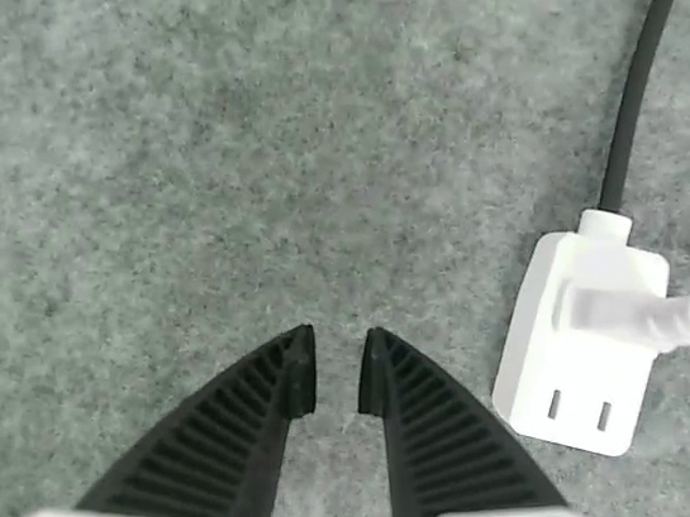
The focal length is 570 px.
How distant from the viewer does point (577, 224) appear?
0.154m

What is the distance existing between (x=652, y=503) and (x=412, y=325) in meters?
0.083

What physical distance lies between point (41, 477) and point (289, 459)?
0.220 ft

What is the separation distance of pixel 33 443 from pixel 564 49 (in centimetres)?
17.6

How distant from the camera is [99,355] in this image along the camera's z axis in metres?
0.156

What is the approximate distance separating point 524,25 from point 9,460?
0.180m

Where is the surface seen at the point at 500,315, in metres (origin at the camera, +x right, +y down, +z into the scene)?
(0.042, 0.015, 0.155)

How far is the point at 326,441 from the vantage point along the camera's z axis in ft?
0.518

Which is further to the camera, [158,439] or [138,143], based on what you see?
[138,143]

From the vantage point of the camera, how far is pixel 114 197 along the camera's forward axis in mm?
153

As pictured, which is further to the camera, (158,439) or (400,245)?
(400,245)

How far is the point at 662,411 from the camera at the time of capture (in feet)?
0.517

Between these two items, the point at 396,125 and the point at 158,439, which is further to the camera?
the point at 396,125

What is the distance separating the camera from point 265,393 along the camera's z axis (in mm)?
108

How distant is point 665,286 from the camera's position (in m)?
0.137

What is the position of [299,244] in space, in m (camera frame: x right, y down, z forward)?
(-0.012, -0.004, 0.154)

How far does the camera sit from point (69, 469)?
15.7 centimetres

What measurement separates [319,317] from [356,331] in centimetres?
1.1

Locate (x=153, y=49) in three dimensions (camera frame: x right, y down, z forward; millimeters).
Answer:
(-50, -54, 150)

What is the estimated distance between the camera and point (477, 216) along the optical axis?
15.3 cm
